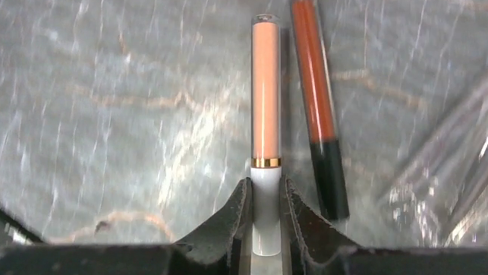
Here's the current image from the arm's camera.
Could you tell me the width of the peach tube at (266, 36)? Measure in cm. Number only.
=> 1.2
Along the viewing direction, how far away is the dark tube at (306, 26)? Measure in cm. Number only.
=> 14.5
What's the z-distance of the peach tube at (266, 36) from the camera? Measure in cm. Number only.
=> 13.8
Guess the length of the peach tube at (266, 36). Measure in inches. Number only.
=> 4.1
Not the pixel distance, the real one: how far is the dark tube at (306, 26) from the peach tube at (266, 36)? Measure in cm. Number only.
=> 2.0
